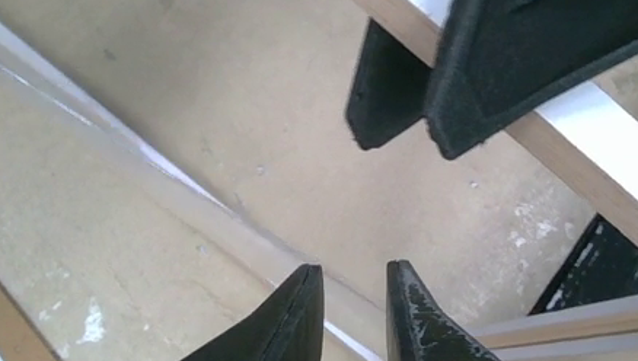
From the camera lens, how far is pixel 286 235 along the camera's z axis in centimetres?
46.6

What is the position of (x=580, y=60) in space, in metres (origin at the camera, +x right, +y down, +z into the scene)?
(0.064, -0.029, 0.146)

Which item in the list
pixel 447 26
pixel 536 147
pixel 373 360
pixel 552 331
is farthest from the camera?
pixel 373 360

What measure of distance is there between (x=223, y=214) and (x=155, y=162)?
0.061m

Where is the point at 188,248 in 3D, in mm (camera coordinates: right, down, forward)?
(-91, 48, 458)

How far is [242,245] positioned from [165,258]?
0.054 metres

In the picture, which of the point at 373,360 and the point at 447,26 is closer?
the point at 447,26

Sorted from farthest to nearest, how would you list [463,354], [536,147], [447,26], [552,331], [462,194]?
[462,194] > [552,331] > [536,147] > [447,26] > [463,354]

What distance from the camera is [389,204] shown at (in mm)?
478

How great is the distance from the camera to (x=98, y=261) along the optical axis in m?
0.450

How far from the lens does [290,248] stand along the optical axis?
465 millimetres

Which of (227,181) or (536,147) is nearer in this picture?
(536,147)

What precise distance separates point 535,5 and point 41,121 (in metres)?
0.399

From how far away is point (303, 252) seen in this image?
466 mm

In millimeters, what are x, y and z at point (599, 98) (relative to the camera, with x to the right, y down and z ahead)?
(72, -21, 152)

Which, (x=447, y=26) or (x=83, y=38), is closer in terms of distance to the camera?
(x=447, y=26)

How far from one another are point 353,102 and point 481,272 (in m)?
0.339

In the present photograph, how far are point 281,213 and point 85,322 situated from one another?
15.1 cm

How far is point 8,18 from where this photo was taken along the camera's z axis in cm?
46.6

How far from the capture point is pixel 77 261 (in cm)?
44.8

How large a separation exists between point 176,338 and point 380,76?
32.8 cm

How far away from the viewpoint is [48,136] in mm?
458

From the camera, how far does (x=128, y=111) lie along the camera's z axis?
46.6cm
